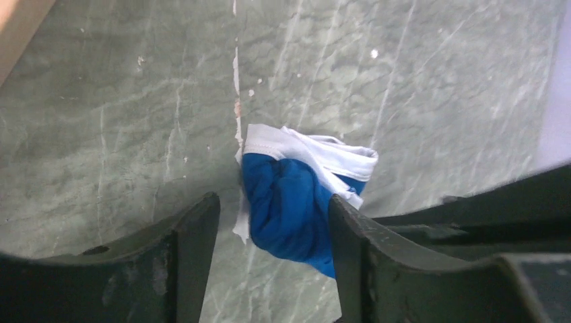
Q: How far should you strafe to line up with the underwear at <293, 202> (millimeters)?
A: 11 millimeters to the right
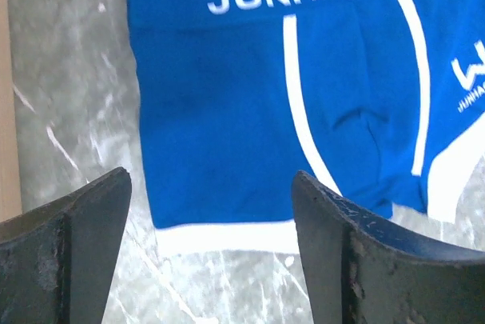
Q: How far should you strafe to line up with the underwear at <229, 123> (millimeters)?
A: 10 millimeters to the right
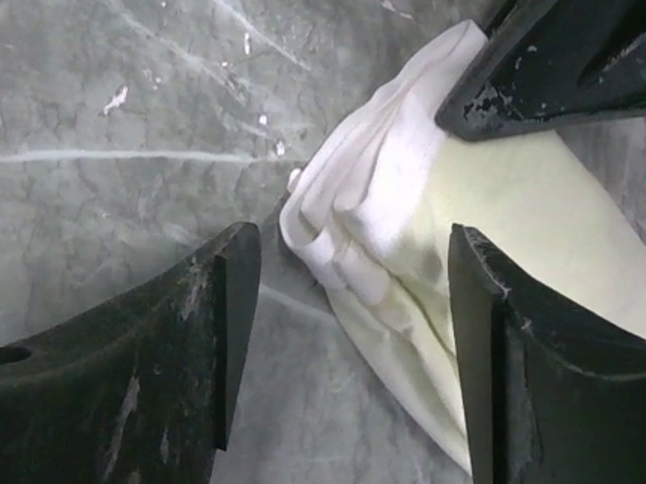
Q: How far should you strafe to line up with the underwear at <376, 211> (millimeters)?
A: 5 millimeters to the right
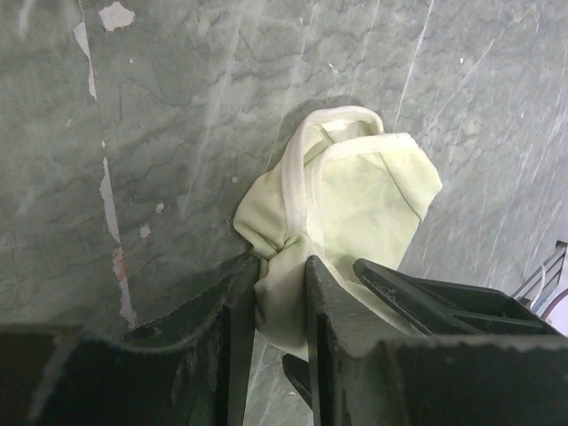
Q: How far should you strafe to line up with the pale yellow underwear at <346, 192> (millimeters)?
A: 28 millimeters to the right
